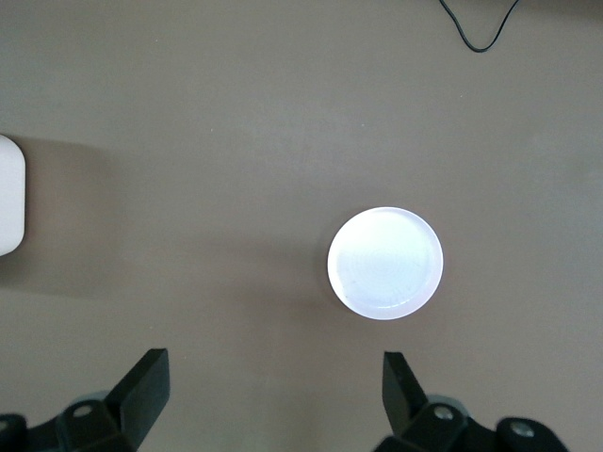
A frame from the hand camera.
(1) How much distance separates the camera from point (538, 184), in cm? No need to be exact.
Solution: Approximately 58 centimeters.
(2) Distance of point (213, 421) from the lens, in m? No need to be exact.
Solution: It's about 0.65 meters away.
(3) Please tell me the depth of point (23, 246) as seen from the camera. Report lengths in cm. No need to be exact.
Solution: 62 centimeters, roughly.
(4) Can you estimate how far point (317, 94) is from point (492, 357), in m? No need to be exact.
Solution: My estimate is 0.53 meters.
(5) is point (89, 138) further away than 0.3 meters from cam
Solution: yes
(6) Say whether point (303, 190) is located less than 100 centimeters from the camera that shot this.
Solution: yes
